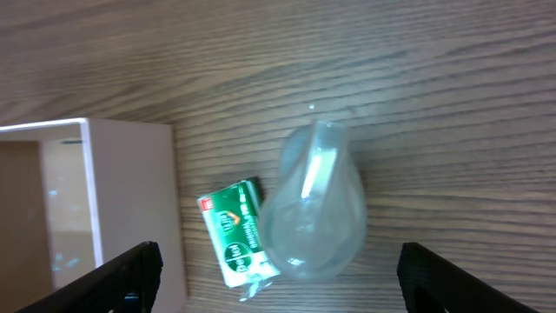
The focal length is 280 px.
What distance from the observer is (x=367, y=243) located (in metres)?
0.250

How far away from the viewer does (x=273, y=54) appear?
0.262 meters

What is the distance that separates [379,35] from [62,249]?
0.423m

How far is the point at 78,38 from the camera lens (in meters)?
0.321

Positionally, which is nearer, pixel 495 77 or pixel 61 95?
pixel 495 77

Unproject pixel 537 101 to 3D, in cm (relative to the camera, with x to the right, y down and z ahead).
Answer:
(19.8, -4.1, 21.1)

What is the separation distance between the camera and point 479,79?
0.722 ft

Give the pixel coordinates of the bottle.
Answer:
[314,204]

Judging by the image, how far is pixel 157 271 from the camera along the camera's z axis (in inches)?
3.75

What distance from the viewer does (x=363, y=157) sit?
24.6cm

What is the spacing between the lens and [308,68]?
254 millimetres

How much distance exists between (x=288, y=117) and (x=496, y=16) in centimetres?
18.0

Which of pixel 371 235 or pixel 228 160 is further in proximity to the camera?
pixel 228 160

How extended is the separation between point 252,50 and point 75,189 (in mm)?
263

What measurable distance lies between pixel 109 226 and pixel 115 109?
6.19 inches

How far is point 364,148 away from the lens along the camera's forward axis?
24.6cm

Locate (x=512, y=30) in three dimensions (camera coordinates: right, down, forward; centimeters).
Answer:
(18.1, -9.5, 21.3)
